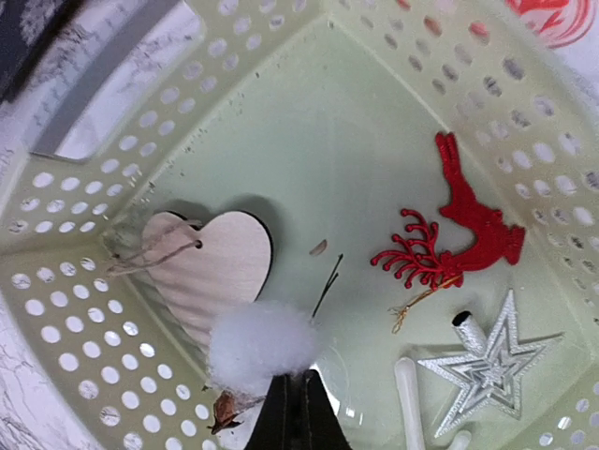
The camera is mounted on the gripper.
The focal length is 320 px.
Relative to the camera, the red reindeer near (483, 242) sits at a depth of 14.0 centimeters.
The z-distance from the camera to the point at (457, 233) is 14.4 centimeters.
Taking depth into account, the white cotton ball near (261, 345) and the red reindeer near (483, 242) are 11.7 centimeters apart.
The distance between the lens and the white cotton ball near (261, 345) is 9.3 centimeters.
Of the point at (503, 151) and the wooden heart near (215, 262), the lower depth value goes to the point at (503, 151).
The range from the camera to the point at (107, 34) is 8.4 centimeters.
The distance from the camera to the point at (325, 24) is 15.0 centimeters.
